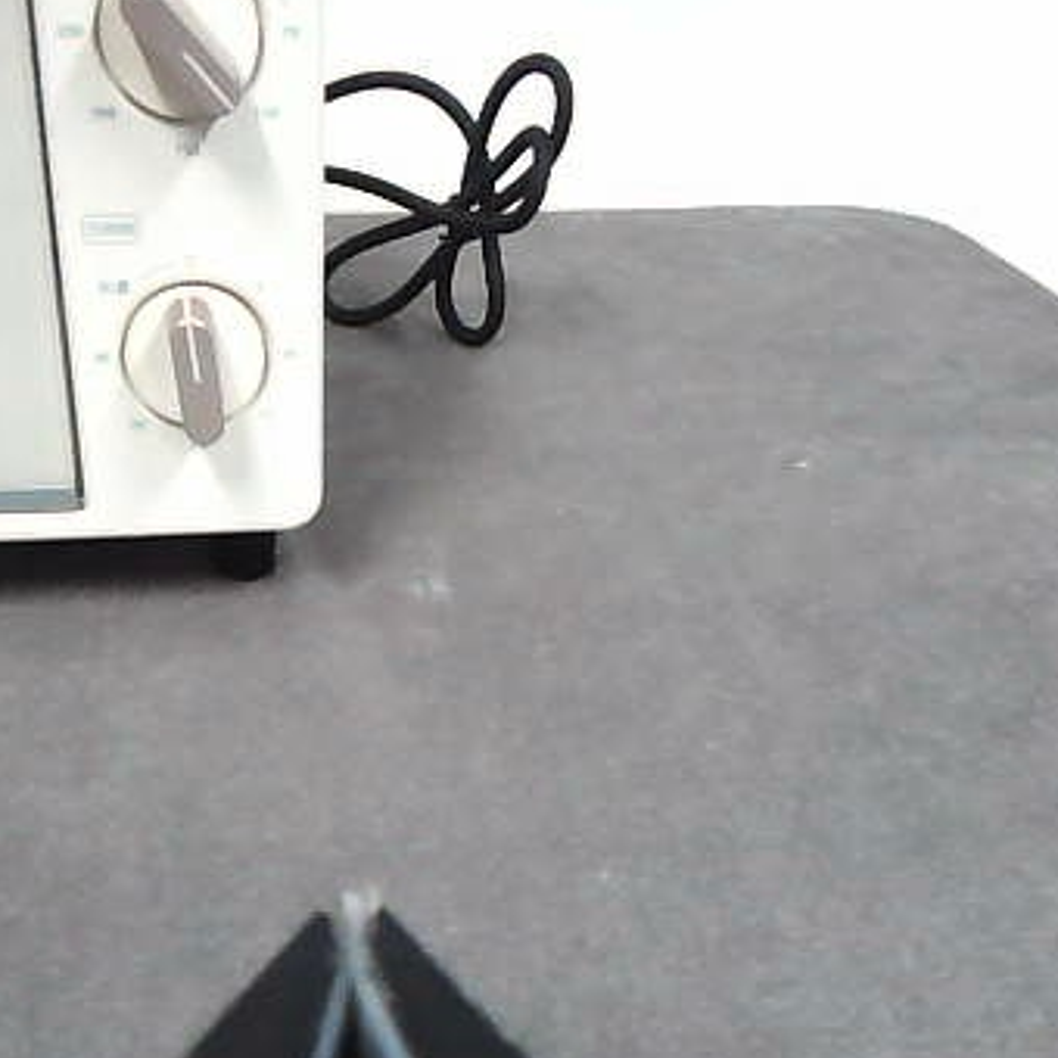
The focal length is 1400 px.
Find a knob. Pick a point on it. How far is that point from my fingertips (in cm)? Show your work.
Where the fingertips would meet: pixel (356, 944), depth ≈ 13.4 cm
Knob: pixel (178, 10), depth ≈ 30.2 cm
Ahead = object depth - fingertip depth = 30.2 - 13.4 = 16.8 cm
Right of the fingertips ≈ -3.8 cm
Down from the fingertips ≈ -16.8 cm
Distance = √(ahead² + right² + down²) = √(16.8² + (-3.8)² + (-16.8)²) = 24.1 cm
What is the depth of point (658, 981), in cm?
28.8
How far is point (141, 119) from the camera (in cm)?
31.9
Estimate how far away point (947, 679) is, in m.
0.385
